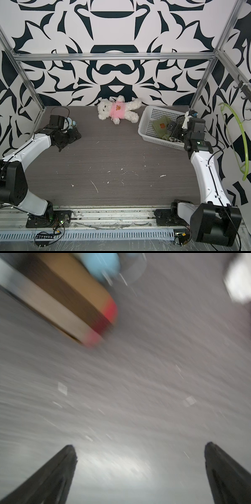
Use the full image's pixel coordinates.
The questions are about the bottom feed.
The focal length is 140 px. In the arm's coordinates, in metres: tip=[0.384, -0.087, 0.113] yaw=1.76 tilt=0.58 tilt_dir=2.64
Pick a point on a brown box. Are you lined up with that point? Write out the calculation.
Brown box: pixel (68, 300)
Going straight down, the gripper lands at: (108, 413)
Offset right in the image ≈ -0.044 m
Offset up in the image ≈ 0.115 m
Image right, in the arm's axes = (cos(yaw), sin(yaw)) = (cos(1.76), sin(1.76)) = (-0.188, 0.982)
Image up, in the arm's axes = (-sin(yaw), cos(yaw)) = (-0.982, -0.188)
Move = offset right × image right + offset up × image up = -0.044 × (-0.188, 0.982) + 0.115 × (-0.982, -0.188) = (-0.105, -0.065) m
Target = tip + move = (0.384, -0.087) + (-0.105, -0.065) = (0.279, -0.152) m
Length of the move = √((-0.105)² + (-0.065)²) = 0.123 m
Lined up (within 0.02 m)? 0.123 ≥ 0.02, so no
